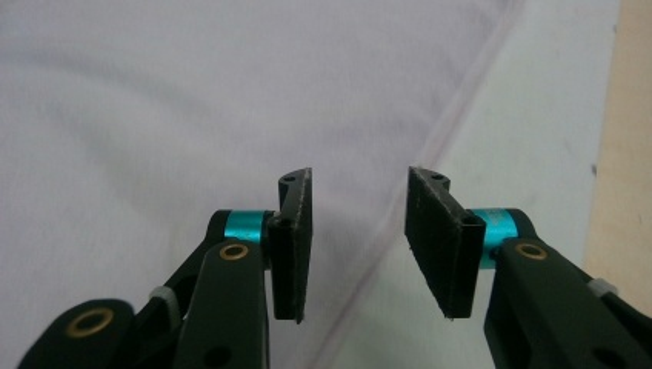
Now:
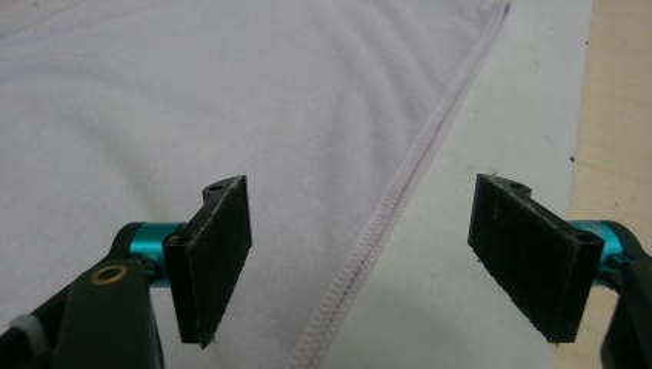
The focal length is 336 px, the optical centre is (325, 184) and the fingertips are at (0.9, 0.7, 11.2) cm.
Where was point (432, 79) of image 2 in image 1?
[446, 68]
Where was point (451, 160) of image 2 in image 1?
[458, 170]
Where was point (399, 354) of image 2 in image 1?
out of view
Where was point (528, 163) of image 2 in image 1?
[544, 172]
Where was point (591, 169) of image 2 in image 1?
[613, 178]
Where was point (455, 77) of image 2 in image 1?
[473, 65]
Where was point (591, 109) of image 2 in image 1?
[616, 106]
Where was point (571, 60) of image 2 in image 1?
[597, 50]
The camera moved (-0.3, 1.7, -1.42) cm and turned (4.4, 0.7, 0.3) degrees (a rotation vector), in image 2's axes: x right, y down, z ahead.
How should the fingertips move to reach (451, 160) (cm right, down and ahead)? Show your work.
Same point in image 1: (458, 170)
Lens distortion: small
With the camera's turn undone = (458, 170) rotated by (-4.4, -0.7, -0.3) degrees = (453, 195)
Shift in y = 195 - 160 = 35 px
Pixels from centre = 195 - 184 = 11 px
Depth = (focal length · move down - pixels from centre · move ahead) / shift = (336 · 1.7 - 11 · (-1.42)) / 35 = (571.2 - (-15.62)) / 35 = 586.82 / 35 = 16.8 cm
Right of the camera = (x - centre x) · depth / focal length = (451 - 325) · 16.8 / 336 = 6.3 cm
Down from the camera = (y - centre y) · depth / focal length = (160 - 184) · 16.8 / 336 = -1.2 cm
From the fingertips = (right, down, depth) - fingertips = (6.3, -1.2, 16.8) - (0.9, 0.7, 11.2) = (5.4, -1.9, 5.6) cm
Between the fingers? no
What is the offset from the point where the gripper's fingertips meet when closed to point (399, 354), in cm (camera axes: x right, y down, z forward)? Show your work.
Same point in image 1: out of view, so can't triangulate
Depth by eye ≈ 11.8 cm
Right of the camera = (x - centre x) · depth / focal length = (399 - 325) · 11.8 / 336 = 2.6 cm
Down from the camera = (y - centre y) · depth / focal length = (354 - 184) · 11.8 / 336 = 6.0 cm
From the fingertips = (right, down, depth) - fingertips = (2.6, 6.0, 11.8) - (0.9, 0.7, 11.2) = (1.7, 5.3, 0.6) cm
Between the fingers? no
